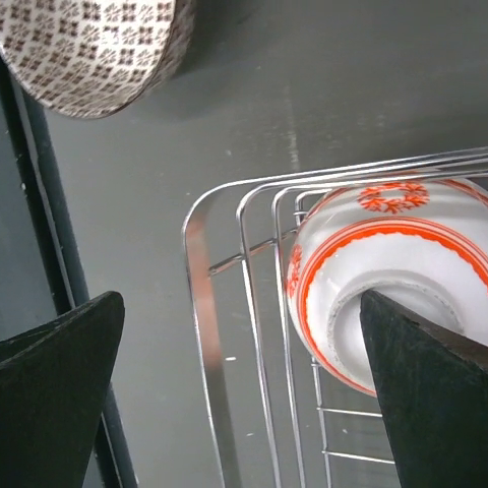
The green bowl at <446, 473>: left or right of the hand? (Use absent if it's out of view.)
absent
